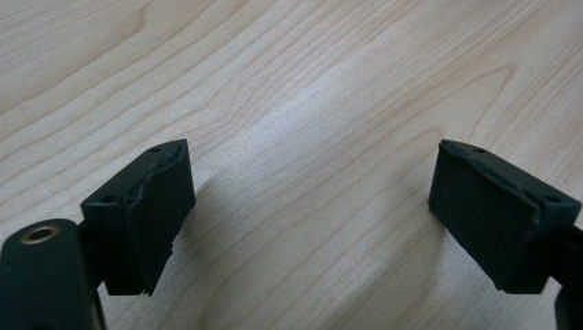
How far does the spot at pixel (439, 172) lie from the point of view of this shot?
About 8.8 centimeters.
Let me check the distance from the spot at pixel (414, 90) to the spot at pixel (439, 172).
About 4.9 centimeters.
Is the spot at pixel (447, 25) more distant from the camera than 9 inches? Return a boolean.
False
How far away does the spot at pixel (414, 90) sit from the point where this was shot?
About 12.3 centimeters.
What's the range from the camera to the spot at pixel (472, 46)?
About 13.3 centimeters.
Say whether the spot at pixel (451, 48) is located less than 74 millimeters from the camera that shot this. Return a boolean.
False
